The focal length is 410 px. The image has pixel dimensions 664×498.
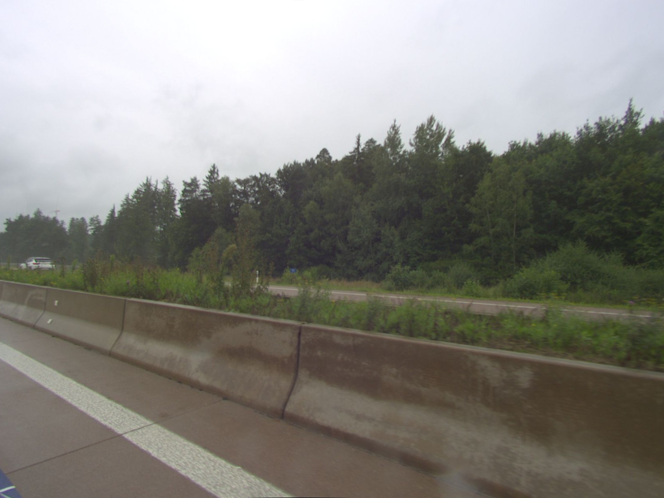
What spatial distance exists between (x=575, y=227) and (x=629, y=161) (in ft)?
23.7

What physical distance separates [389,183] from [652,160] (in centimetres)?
2355

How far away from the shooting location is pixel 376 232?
48406 millimetres

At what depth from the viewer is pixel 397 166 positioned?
163ft

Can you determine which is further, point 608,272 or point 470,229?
point 470,229

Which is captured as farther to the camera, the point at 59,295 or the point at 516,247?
the point at 516,247

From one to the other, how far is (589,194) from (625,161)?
3.83 m

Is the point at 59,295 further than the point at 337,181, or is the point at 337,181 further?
the point at 337,181

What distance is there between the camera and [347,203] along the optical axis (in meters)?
56.5

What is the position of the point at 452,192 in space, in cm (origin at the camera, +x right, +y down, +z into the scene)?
(1258, -573, 4455)

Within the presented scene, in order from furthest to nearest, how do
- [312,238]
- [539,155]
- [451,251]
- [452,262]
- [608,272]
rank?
[312,238], [539,155], [451,251], [452,262], [608,272]

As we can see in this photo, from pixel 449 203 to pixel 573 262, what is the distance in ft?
60.4

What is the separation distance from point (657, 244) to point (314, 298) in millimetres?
37582

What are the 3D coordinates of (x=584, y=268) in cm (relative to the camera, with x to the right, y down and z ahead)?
(1547, 118, 2675)

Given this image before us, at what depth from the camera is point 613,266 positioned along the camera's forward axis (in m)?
26.8

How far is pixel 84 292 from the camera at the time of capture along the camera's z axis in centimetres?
775

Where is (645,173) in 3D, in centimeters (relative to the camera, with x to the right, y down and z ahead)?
(2596, -613, 3643)

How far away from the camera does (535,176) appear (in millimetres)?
41353

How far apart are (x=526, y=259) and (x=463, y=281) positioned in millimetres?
11969

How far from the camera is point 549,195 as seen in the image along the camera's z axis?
40621mm

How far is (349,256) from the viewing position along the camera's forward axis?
54.6 m

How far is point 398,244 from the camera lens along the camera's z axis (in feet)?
150

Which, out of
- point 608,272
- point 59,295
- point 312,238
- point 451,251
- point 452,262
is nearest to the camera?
point 59,295
